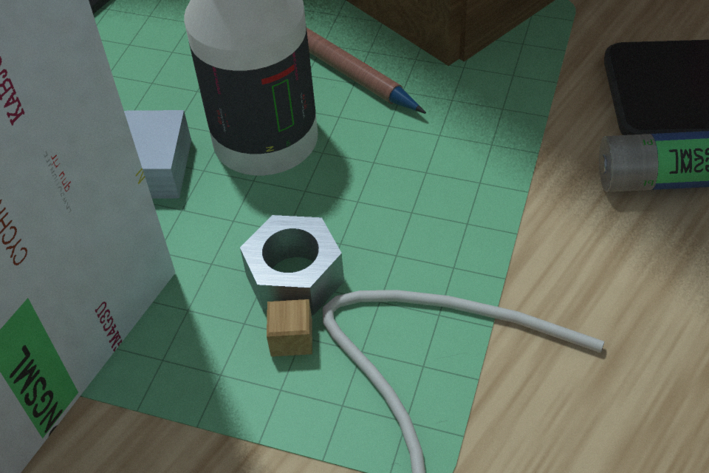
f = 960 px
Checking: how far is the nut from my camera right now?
That's 428 millimetres.
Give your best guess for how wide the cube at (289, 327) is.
About 18 millimetres.
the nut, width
Looks like 43 millimetres.
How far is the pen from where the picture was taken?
Approximately 499 millimetres.
